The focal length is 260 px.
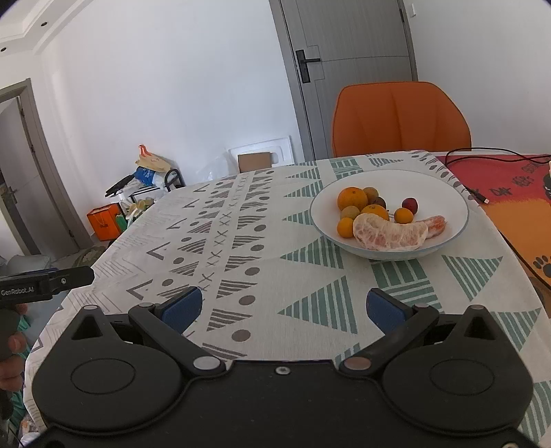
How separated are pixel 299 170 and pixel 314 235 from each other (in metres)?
0.256

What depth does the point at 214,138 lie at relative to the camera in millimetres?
1771

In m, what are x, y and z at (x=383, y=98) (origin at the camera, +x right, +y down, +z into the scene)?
(0.329, -0.424, 0.724)

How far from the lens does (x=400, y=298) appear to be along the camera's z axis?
22.5cm

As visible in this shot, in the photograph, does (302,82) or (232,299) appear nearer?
(232,299)

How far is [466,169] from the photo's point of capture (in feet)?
1.396

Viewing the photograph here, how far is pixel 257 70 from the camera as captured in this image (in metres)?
1.481

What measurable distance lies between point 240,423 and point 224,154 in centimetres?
180.8

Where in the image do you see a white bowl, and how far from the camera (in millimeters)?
(455, 193), 287 millimeters

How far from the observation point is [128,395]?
3.9 centimetres

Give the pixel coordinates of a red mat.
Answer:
[510,183]

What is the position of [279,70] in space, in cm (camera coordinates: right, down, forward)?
(-2.2, -103.4, 147.0)

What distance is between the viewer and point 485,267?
21.8 cm

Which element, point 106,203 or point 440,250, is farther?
point 106,203

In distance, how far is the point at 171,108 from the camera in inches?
65.33

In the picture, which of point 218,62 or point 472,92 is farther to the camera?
point 218,62

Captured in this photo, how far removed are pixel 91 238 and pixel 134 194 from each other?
39.81 inches

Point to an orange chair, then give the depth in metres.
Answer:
(401, 119), 0.733 metres

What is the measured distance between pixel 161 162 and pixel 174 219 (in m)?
1.550

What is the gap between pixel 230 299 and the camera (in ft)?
0.910
